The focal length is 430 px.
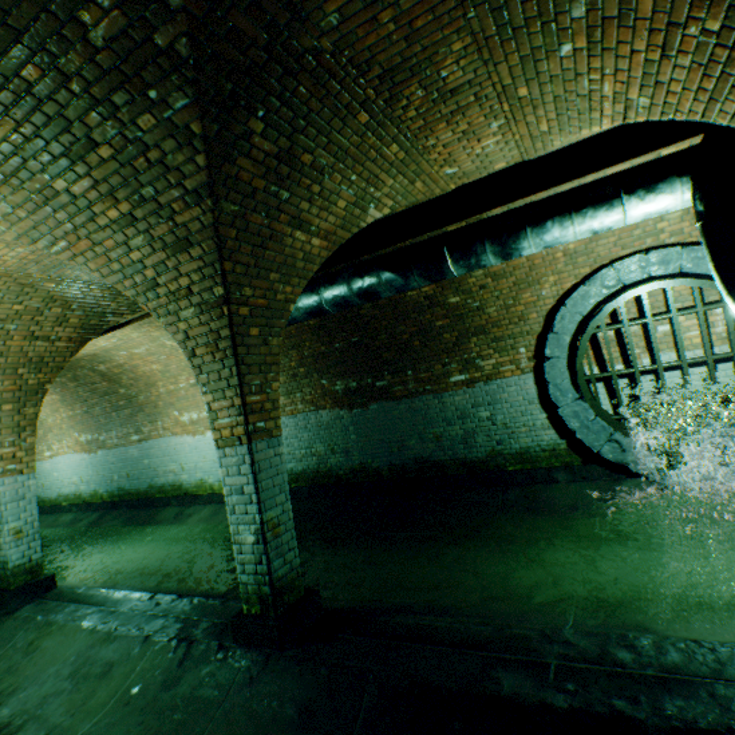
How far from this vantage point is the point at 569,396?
703cm

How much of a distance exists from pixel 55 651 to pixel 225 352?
409 centimetres

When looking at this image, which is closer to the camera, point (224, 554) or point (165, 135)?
point (165, 135)

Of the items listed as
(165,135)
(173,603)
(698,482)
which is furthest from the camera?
(698,482)

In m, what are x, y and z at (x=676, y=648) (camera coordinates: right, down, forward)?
(2.08, 1.89, 2.96)

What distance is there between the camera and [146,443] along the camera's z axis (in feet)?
41.5

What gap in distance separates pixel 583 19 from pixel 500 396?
5953 mm

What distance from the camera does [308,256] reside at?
14.8ft

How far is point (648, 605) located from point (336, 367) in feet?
21.6

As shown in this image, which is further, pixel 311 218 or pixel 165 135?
pixel 311 218

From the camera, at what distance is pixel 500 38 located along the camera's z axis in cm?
292

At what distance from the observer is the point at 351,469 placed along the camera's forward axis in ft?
30.8

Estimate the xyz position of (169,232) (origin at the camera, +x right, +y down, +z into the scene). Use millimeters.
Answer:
(-1661, -1143, 3555)

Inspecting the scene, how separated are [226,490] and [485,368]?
17.2 feet

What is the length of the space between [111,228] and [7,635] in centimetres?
553

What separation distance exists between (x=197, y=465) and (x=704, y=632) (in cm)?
1097

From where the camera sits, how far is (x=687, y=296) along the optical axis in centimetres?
639

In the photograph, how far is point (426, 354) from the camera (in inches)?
330

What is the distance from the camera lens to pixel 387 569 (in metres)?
6.30

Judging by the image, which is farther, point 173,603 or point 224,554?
point 224,554

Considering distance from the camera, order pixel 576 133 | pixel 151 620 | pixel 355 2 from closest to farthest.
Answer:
pixel 355 2
pixel 576 133
pixel 151 620

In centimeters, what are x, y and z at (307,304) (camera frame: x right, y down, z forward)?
(-93, -99, 659)

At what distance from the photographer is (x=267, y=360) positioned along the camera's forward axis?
14.2 feet
